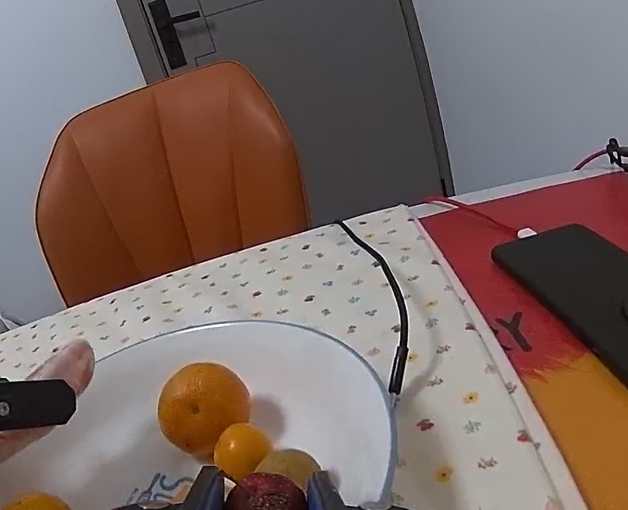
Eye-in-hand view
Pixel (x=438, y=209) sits 0.464 metres from the camera.
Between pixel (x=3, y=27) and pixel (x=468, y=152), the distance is 1.569 metres.
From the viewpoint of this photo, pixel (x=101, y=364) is 0.286 metres away.
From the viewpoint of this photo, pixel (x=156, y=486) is 0.235 metres away.
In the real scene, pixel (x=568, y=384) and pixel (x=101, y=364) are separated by 0.243 metres, point to point.
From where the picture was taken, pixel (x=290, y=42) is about 1.714 metres away.
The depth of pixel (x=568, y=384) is 0.239 metres.
